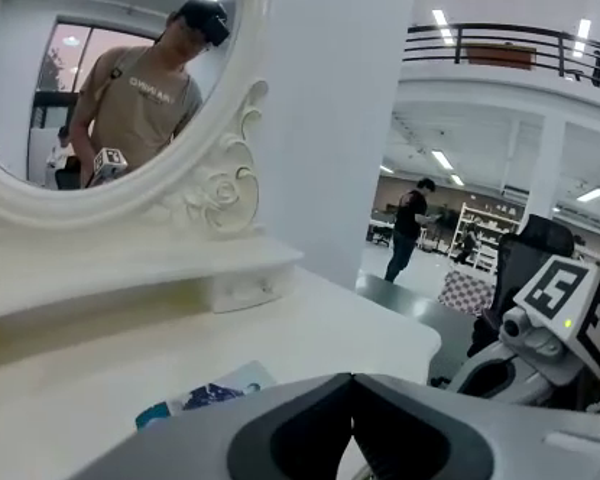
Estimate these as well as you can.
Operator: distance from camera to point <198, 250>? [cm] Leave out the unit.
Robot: 38.5
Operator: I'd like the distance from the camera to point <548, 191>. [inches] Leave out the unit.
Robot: 51.1
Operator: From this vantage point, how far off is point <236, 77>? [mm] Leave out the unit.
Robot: 383
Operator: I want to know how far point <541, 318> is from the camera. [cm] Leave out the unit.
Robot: 10.1
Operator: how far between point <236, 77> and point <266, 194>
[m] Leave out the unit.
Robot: 0.252
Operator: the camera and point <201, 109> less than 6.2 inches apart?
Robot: no
